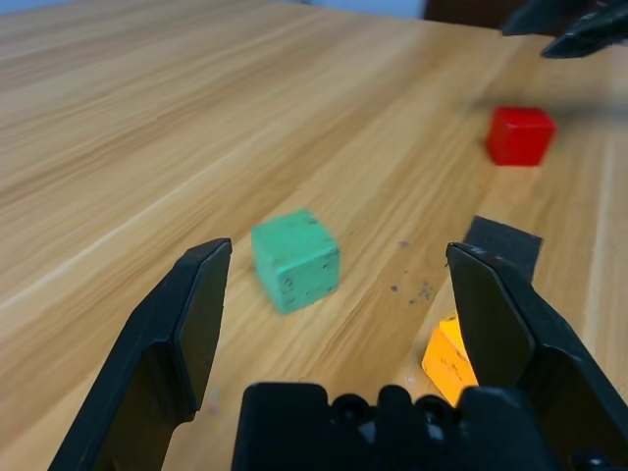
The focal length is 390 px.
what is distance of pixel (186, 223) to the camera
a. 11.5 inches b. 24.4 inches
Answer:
a
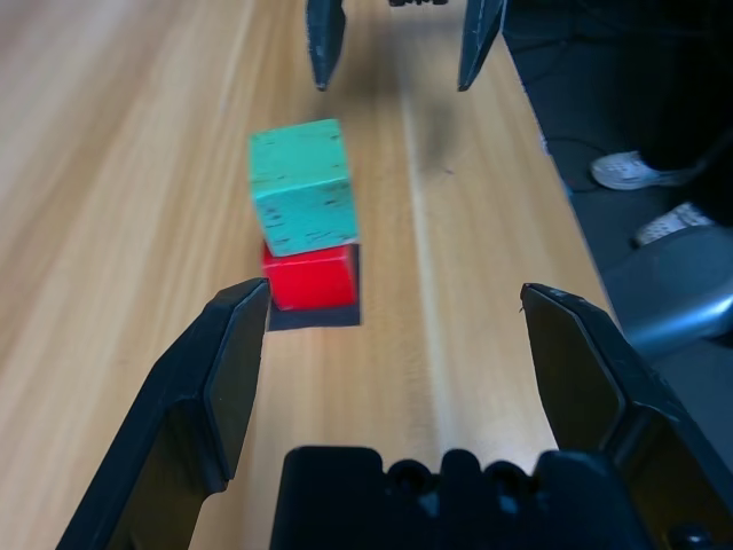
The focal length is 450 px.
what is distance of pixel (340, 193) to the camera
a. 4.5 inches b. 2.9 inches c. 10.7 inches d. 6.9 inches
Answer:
d
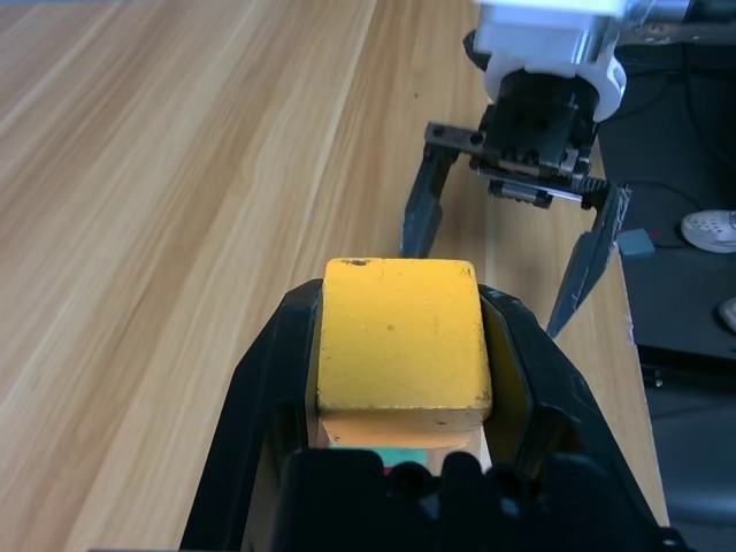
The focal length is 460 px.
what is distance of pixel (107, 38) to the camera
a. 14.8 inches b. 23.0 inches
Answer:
b
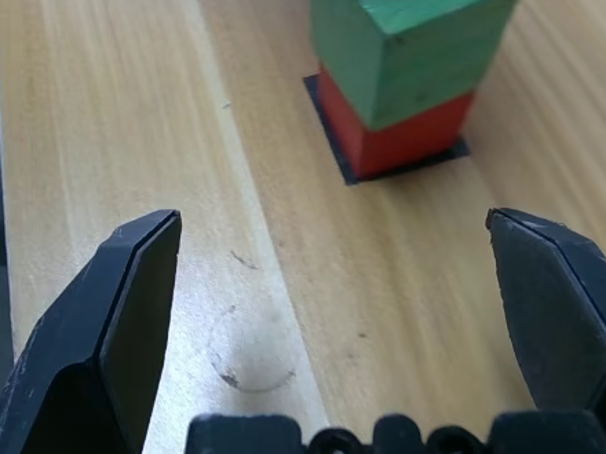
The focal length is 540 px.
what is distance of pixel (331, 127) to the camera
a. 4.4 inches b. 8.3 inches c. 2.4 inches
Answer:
b
